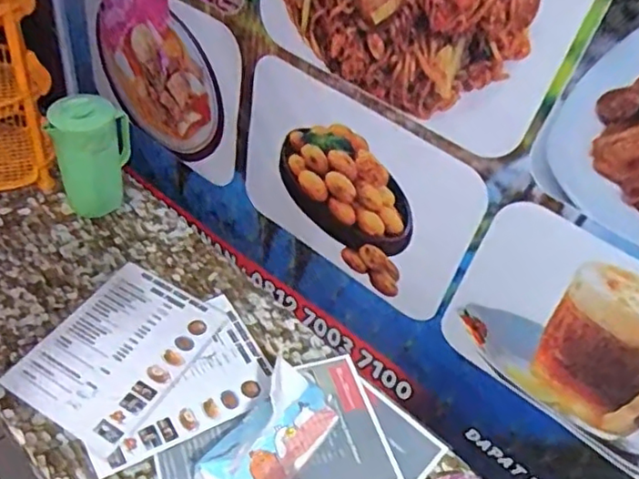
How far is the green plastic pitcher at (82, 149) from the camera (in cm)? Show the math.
Endpoints: (77, 94), (113, 212)
Real size ~ 22.2 cm
Apparent size = sqrt((113 - 77)**2 + (212 - 94)**2) = 123 px
Focal length ~ 610 px
Depth = focal length * real size / apparent size = 610 * 22.2 / 123 = 110.1 cm
